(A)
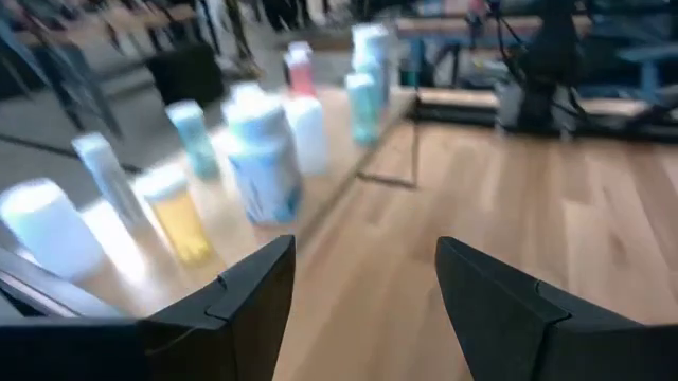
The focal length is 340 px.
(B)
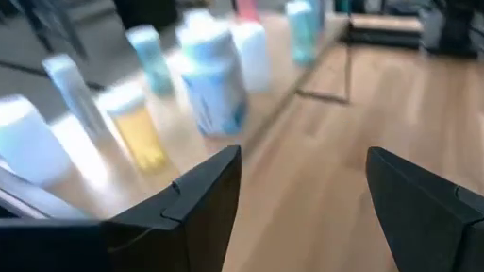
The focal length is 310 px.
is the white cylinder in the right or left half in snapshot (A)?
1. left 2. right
1. left
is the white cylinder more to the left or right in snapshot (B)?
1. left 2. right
1. left
